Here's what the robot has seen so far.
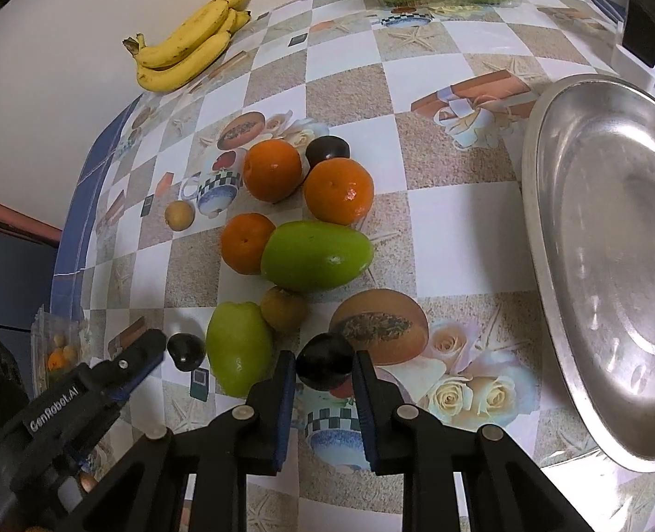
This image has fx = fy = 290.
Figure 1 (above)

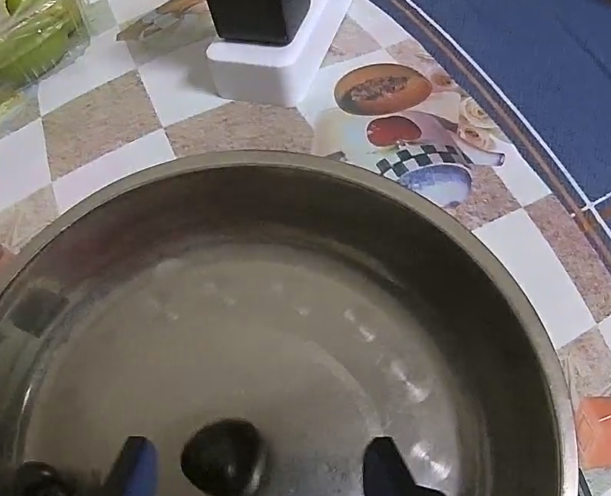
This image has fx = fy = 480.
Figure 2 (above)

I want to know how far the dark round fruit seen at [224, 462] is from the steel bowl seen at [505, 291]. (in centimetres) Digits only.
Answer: 11
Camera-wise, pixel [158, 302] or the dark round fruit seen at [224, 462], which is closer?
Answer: dark round fruit seen at [224, 462]
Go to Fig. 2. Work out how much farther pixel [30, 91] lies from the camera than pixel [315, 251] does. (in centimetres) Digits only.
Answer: 8
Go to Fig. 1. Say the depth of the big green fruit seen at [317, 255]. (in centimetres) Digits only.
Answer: 13
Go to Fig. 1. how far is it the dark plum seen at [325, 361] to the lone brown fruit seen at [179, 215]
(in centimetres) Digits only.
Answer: 17
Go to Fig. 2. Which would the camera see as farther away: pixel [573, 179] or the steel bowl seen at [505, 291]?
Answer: pixel [573, 179]
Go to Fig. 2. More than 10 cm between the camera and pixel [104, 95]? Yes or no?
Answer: Yes.
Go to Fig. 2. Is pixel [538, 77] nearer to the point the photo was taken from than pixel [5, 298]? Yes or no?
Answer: No.
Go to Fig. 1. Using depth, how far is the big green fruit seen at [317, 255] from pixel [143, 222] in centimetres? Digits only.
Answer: 23
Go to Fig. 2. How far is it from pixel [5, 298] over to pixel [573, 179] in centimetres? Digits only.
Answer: 26
